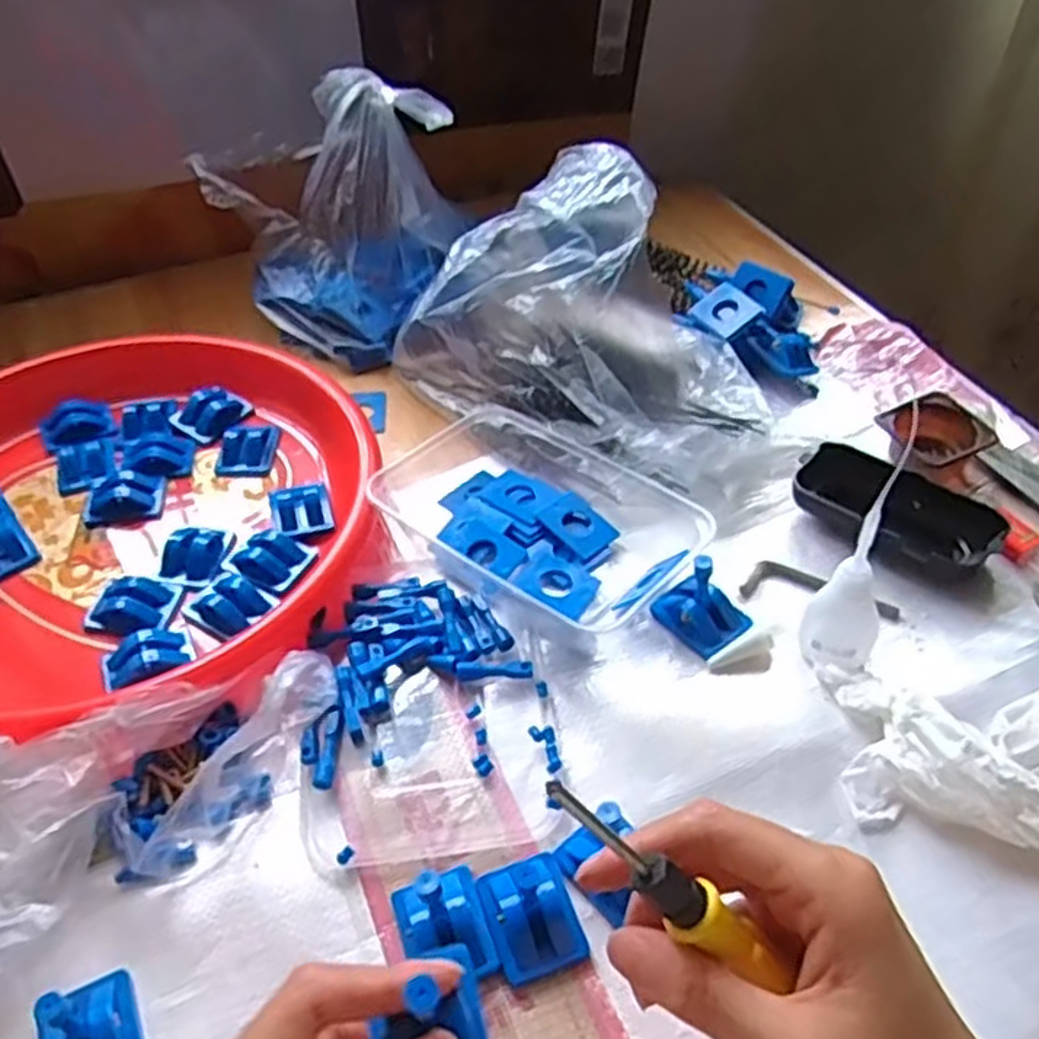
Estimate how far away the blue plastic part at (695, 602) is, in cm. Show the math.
Edge pixels: (676, 584), (735, 642)
Real size ≈ 4.2 cm
Size in pixels = sqrt((735 - 676)^2 + (642 - 584)^2) = 83 px
Focal length ≈ 910 px
Distance from the camera = focal length * real size / size in pixels = 910 * 4.2 / 83 = 46.0 cm
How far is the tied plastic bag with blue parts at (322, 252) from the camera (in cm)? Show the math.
Edge pixels: (341, 67), (361, 372)
Real size ≈ 20.9 cm
Size in pixels = sqrt((361 - 341)^2 + (372 - 67)^2) = 306 px
Distance from the camera = focal length * real size / size in pixels = 910 * 20.9 / 306 = 62.2 cm
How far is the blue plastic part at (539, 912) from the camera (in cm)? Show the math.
Edge pixels: (511, 863), (554, 975)
Real size ≈ 4.8 cm
Size in pixels = sqrt((554 - 511)^2 + (975 - 863)^2) = 120 px
Distance from the camera = focal length * real size / size in pixels = 910 * 4.8 / 120 = 36.4 cm
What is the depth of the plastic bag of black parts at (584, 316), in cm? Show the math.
Edge pixels: (557, 155), (723, 474)
Real size ≈ 22.1 cm
Size in pixels = sqrt((723 - 557)^2 + (474 - 155)^2) = 360 px
Distance from the camera = focal length * real size / size in pixels = 910 * 22.1 / 360 = 55.9 cm
